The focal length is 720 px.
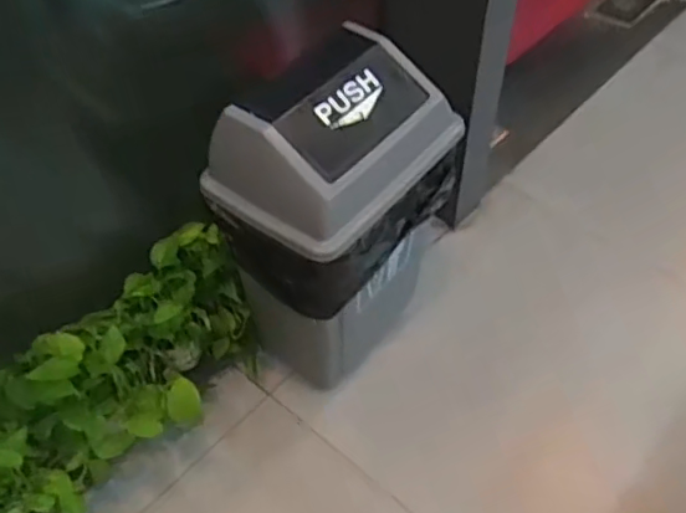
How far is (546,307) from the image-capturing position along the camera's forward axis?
2036 millimetres

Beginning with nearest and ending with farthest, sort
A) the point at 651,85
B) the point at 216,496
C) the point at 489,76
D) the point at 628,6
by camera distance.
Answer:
the point at 216,496 < the point at 489,76 < the point at 651,85 < the point at 628,6

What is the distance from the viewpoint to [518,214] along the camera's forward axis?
1.98m

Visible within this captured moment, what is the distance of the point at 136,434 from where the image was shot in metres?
1.15

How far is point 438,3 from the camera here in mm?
1303

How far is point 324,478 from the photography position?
1293mm

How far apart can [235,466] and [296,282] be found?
1.376 ft

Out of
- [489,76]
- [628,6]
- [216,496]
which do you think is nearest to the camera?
[216,496]

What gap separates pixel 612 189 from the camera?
6.198 ft

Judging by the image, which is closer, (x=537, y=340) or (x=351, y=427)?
(x=351, y=427)

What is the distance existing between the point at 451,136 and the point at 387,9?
0.31 meters

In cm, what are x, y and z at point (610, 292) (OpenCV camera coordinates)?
(72.5, 9.8, 195.4)

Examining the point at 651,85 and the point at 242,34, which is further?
the point at 651,85

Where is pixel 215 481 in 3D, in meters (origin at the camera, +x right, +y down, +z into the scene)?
(-0.230, 0.406, 1.289)

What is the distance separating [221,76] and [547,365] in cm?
126.1

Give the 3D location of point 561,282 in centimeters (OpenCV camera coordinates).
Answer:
(60.8, 7.3, 200.9)

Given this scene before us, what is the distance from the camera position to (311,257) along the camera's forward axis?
1039 millimetres

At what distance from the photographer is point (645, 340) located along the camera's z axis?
1.92m

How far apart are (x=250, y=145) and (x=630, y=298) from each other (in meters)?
1.31

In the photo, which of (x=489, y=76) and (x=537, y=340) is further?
(x=537, y=340)

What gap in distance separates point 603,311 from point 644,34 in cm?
106.9

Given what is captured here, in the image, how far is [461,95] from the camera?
139.4cm

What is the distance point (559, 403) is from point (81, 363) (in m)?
1.31
